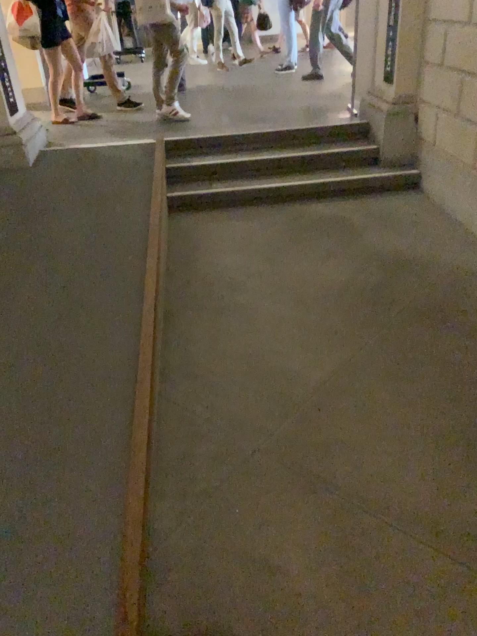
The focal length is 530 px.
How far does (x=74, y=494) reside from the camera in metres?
1.73

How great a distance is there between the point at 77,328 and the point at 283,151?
9.40ft

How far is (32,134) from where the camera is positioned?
4223 millimetres

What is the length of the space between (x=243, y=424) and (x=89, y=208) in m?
2.12

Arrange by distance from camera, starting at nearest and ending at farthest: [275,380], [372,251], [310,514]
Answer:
[310,514], [275,380], [372,251]

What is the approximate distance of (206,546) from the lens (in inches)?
64.6

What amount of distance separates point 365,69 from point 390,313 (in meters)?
2.87

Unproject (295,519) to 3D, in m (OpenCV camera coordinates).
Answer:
(0.19, 0.68, 1.71)

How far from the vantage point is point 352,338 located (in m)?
2.60

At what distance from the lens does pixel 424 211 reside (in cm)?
397

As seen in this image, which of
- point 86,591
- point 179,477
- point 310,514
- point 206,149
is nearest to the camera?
point 86,591

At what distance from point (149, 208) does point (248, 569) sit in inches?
99.0

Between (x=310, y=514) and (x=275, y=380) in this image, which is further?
(x=275, y=380)

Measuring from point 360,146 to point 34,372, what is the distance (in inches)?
136

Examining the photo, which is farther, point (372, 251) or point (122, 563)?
point (372, 251)

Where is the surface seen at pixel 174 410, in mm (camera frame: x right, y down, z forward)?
(-268, 417, 2219)

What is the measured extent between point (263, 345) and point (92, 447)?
1.00 metres

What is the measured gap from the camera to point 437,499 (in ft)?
5.71

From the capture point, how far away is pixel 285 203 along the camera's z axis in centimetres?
428

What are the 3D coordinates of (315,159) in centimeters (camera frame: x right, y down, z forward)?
(69, -135, 466)

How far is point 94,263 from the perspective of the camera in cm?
297

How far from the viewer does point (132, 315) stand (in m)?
2.54

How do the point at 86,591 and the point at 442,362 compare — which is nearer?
the point at 86,591
